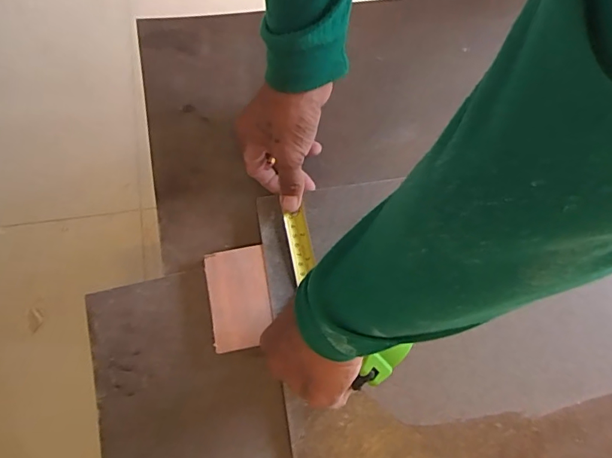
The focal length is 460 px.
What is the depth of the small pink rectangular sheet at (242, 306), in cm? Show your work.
Endpoints: (231, 249), (243, 349)
Actual span ≈ 10.2 cm
Span in the image = √((243 - 231)² + (349 - 249)²) = 101 px
Depth = focal length × actual span / span in the image = 460 × 10.2 / 101 = 46.5 cm
